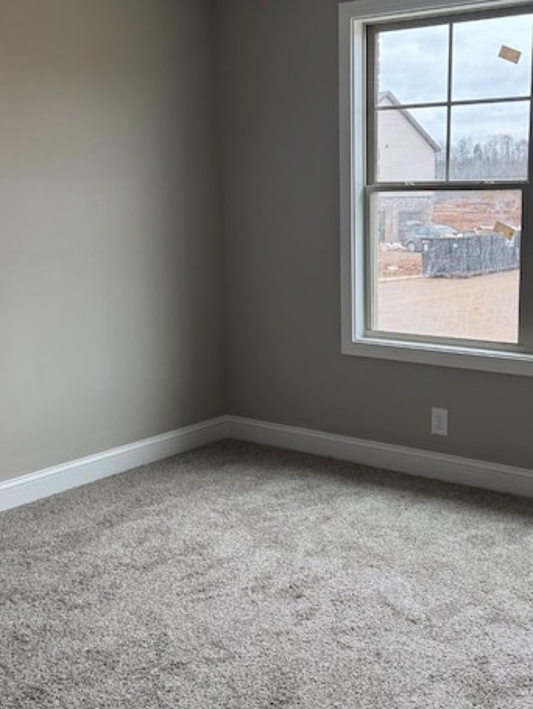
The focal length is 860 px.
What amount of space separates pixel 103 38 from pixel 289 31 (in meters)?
0.94

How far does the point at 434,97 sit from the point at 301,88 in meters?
0.75

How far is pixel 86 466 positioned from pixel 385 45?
8.42 feet

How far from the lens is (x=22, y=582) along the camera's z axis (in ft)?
10.8

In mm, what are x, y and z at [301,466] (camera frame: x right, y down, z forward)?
(189, 589, 4511)

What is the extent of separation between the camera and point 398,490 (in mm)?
4109

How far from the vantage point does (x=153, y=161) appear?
457cm

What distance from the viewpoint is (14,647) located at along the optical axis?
283 centimetres

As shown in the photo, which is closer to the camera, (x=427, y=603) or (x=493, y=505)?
(x=427, y=603)

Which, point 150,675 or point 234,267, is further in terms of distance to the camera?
point 234,267

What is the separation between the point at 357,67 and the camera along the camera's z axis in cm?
426

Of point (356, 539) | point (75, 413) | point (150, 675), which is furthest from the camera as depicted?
point (75, 413)

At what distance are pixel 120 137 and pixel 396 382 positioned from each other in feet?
6.09

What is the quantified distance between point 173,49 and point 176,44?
34 mm

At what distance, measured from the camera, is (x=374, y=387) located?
444 cm

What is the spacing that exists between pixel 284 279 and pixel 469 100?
139 centimetres

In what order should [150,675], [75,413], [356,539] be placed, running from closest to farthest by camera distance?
[150,675] < [356,539] < [75,413]

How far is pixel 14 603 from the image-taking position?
3128mm

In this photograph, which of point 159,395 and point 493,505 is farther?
point 159,395

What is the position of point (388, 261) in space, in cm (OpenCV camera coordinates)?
(63, -48, 438)

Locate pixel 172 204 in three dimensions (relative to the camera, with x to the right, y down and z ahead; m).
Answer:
(-0.50, -0.80, 4.69)

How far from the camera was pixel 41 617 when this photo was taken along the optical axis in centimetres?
302

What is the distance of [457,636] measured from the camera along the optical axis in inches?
108
